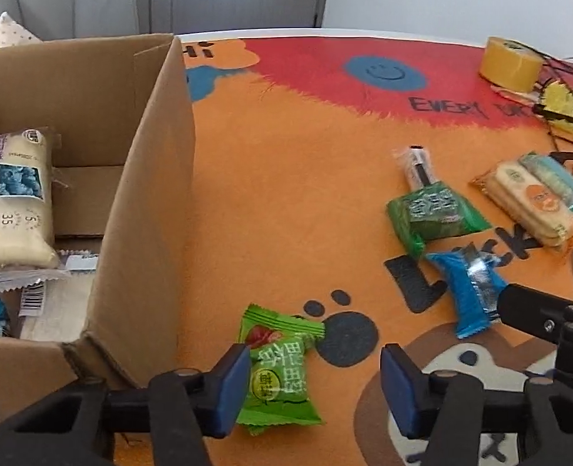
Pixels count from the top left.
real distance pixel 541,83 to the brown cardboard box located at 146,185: 0.587 m
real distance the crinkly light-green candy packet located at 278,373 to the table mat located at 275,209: 0.134 m
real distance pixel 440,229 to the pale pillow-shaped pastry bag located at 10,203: 0.236 m
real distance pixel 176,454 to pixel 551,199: 0.326 m
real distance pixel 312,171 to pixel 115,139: 0.145 m
